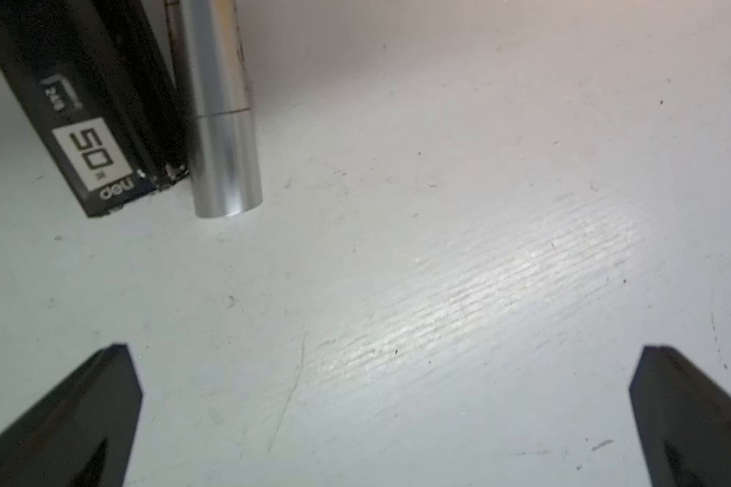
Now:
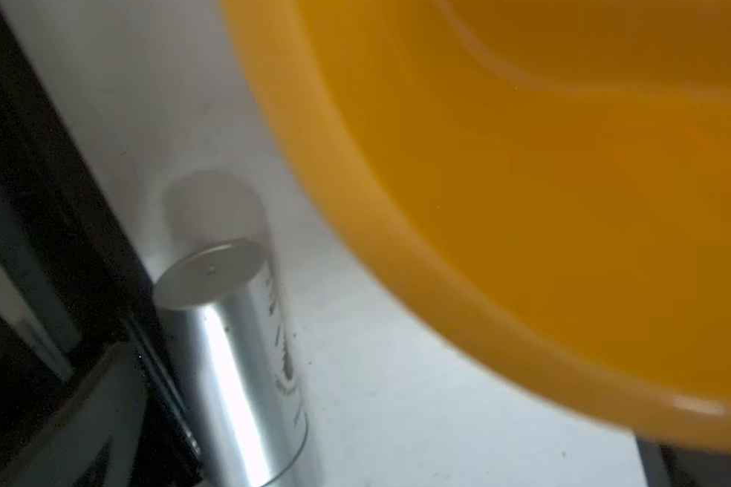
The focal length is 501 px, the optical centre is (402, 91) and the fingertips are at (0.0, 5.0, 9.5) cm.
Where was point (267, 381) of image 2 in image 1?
[229, 44]
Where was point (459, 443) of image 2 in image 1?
[351, 144]
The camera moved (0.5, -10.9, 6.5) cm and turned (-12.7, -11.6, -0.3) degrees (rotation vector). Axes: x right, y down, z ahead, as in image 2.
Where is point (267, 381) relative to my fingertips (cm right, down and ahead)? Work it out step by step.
In image 1: (229, 44)
Lens distortion: small
Corrected for the turn = (229, 44) rotated by (12.7, 11.6, 0.3) degrees = (332, -68)
Parallax in y = -68 − 381 = -449 px
Pixels from centre = -68 − 91 = -159 px
Depth = (focal length × move down − pixels from centre × move ahead) / parallax = (501 × (-10.9) − (-159) × 6.5) / (-449) = (-5460.9 − (-1033.5)) / (-449) = -4427.4 / (-449) = 9.9 cm
Right of the camera ≈ -2.7 cm
Down from the camera ≈ 5.4 cm
From the fingertips = (right, down, depth) − fingertips = (-2.7, 5.4, 9.9) − (0.0, 5.0, 9.5) = (-2.7, 0.4, 0.4) cm
Between the fingers? maybe
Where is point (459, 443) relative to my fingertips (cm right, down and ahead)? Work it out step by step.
In image 1: (351, 144)
Lens distortion: small
Corrected for the turn = (351, 144) rotated by (12.7, 11.6, 0.3) degrees = (453, 32)
Parallax in y = 32 − 443 = -411 px
Pixels from centre = 32 − 91 = -59 px
Depth = (focal length × move down − pixels from centre × move ahead) / parallax = (501 × (-10.9) − (-59) × 6.5) / (-411) = (-5460.9 − (-383.5)) / (-411) = -5077.4 / (-411) = 12.4 cm
Right of the camera ≈ 1.4 cm
Down from the camera ≈ 8.2 cm
From the fingertips = (right, down, depth) − fingertips = (1.4, 8.2, 12.4) − (0.0, 5.0, 9.5) = (1.4, 3.2, 2.9) cm
Between the fingers? no
